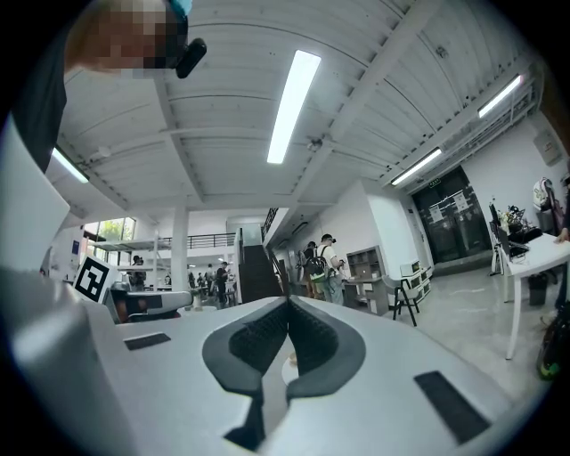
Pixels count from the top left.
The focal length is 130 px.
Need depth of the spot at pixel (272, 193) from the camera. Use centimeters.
About 313.6 cm.
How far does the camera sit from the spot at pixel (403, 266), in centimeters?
About 226.5 cm.
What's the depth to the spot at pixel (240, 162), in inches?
Maybe 81.4 in.
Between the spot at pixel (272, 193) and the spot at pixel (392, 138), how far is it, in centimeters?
The distance is about 275.7 cm.
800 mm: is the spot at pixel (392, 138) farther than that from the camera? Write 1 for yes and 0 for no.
1
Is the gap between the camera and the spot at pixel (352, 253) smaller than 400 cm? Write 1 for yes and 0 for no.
1
